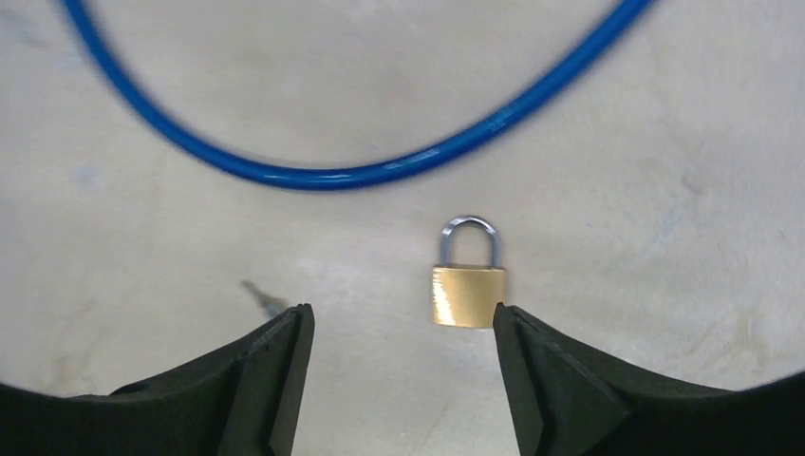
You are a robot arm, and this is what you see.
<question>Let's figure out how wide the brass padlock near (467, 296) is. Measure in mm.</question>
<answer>38 mm</answer>
